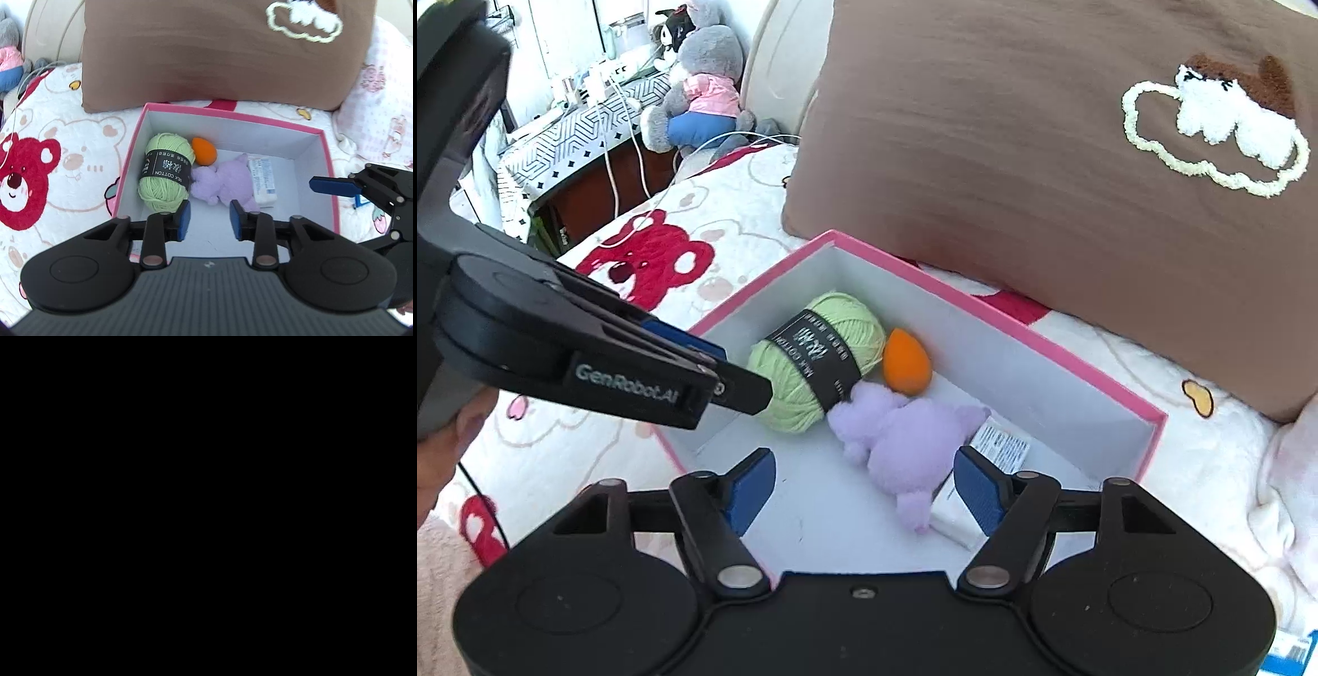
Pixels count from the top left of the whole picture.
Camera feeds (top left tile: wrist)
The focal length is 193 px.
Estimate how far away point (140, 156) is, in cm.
27.1
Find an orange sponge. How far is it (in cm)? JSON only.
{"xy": [204, 154], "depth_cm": 31.8}
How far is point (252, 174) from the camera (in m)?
0.32
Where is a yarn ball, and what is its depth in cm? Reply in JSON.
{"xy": [165, 170], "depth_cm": 25.3}
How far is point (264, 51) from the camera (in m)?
0.30
